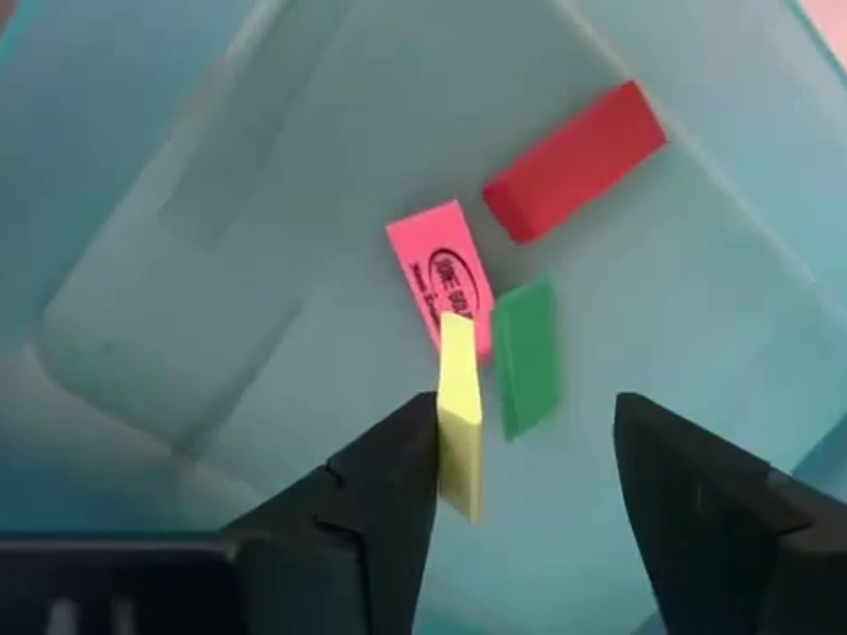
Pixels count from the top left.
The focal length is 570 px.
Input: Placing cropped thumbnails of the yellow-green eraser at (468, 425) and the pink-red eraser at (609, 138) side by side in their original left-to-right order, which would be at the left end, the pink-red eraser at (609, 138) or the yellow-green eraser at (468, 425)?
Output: The yellow-green eraser
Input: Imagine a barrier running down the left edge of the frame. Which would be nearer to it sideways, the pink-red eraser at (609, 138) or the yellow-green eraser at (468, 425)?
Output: The yellow-green eraser
